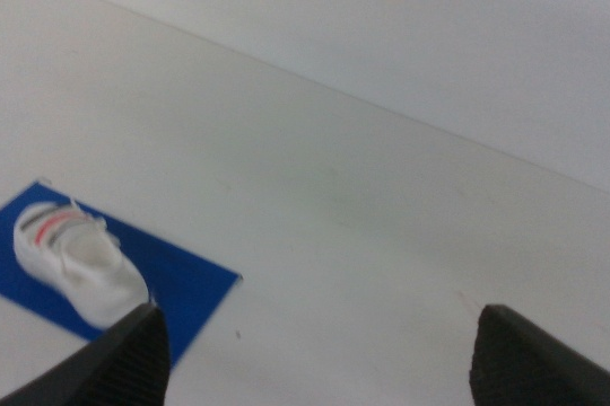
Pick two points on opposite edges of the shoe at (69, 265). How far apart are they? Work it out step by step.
True span ~ 5.6 cm
Endpoints: (45, 282), (113, 237)
Apparent span = sqrt((113 - 45)**2 + (282 - 237)**2) = 82 px
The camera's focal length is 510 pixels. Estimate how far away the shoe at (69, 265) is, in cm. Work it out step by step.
Depth = focal length * true span / apparent span = 510 * 5.6 / 82 = 34.8 cm
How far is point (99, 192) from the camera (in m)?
0.469
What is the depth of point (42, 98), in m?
0.564
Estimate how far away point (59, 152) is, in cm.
50.2
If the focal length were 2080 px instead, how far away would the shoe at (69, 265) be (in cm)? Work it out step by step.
Depth = focal length * true span / apparent span = 2080 * 5.6 / 82 = 142.0 cm
